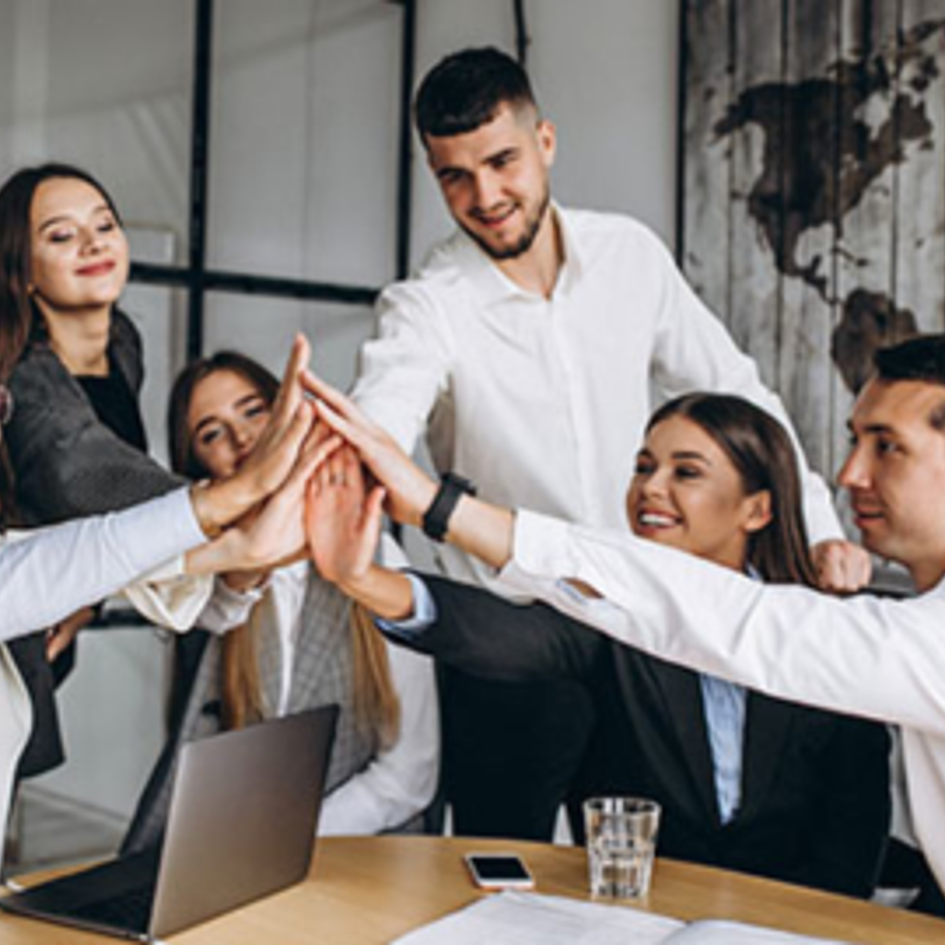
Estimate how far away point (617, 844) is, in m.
1.631
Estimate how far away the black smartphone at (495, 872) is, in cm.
168.6
